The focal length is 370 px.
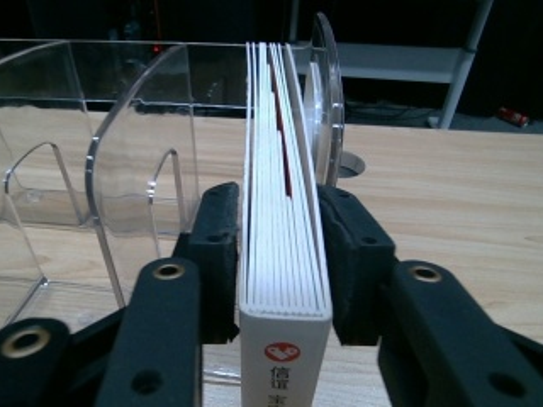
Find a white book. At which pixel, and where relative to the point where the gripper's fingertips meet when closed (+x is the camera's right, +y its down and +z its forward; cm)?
(285, 255), offset (0.2, 0.5, -3.1)

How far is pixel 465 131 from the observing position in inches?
16.42

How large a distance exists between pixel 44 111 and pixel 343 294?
21.0cm

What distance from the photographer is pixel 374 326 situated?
0.080 metres

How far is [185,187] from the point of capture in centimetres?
24.5

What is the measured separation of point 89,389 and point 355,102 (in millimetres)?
2005

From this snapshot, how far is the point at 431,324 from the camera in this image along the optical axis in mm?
60

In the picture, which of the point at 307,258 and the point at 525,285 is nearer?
the point at 307,258

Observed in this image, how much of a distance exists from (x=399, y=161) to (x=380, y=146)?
0.098 feet

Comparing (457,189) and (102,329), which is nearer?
(102,329)

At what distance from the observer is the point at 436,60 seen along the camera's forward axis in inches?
65.90

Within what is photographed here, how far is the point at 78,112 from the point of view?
0.783 feet

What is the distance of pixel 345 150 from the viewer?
37.8 cm

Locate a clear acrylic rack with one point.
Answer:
(55, 170)

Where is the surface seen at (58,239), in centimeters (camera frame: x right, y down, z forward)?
(-15.6, 2.7, 25.9)

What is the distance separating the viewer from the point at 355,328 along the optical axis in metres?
0.081

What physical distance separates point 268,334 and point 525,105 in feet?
7.710

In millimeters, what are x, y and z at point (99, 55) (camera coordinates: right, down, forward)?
(-110, -95, 226)

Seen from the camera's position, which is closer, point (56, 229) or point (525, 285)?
point (525, 285)
